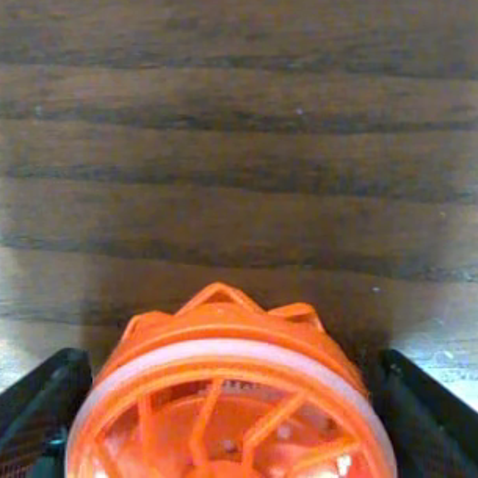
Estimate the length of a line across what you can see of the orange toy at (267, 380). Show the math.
Physical span ~ 4.1 cm
Opposite edges: (96, 380), (361, 380)
Span in the image = 361 - 96 = 265 px
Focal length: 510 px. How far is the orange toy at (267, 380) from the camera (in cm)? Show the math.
Depth = focal length * physical span / span in the image = 510 * 4.1 / 265 = 7.9 cm
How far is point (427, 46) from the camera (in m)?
0.08
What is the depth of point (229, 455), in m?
0.07
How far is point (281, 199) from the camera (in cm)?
8.7
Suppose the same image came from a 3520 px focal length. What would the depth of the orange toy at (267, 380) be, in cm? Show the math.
Depth = focal length * physical span / span in the image = 3520 * 4.1 / 265 = 54.5 cm
